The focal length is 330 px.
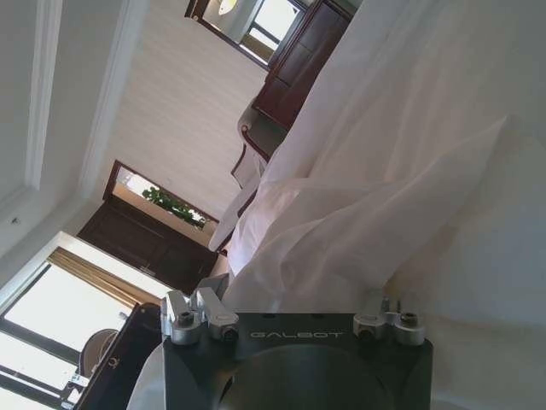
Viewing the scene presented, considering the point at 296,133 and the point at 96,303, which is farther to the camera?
the point at 96,303

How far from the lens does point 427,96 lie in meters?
0.31

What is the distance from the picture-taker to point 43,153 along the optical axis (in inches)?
134.94

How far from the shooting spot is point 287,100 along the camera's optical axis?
3098 mm

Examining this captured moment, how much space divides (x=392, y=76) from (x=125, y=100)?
416.0 centimetres

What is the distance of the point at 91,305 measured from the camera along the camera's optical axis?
4656mm

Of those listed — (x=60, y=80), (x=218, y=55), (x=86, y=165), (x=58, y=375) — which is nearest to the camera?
(x=60, y=80)

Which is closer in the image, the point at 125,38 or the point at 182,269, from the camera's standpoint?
the point at 125,38

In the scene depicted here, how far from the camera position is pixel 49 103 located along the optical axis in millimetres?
3019

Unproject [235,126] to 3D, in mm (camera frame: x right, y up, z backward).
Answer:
(-396, 928, -3864)

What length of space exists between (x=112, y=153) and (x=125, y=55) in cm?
140.1

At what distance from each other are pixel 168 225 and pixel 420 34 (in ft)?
17.20

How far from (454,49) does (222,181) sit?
4178 millimetres

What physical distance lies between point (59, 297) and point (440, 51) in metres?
5.37

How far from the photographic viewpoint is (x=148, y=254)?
490.4 cm

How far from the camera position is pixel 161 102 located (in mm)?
3864

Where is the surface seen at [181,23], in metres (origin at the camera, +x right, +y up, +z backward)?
(-0.867, 1.809, -3.271)

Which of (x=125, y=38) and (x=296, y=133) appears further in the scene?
(x=125, y=38)

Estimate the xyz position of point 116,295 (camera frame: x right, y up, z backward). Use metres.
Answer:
(-2.136, -1.241, -4.648)

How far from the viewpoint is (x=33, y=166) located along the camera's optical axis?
3.56m

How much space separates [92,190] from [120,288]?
59.82 inches

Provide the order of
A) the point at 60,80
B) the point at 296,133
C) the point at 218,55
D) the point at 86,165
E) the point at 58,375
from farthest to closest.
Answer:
the point at 86,165
the point at 58,375
the point at 218,55
the point at 60,80
the point at 296,133

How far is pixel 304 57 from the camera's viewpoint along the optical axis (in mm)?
2814
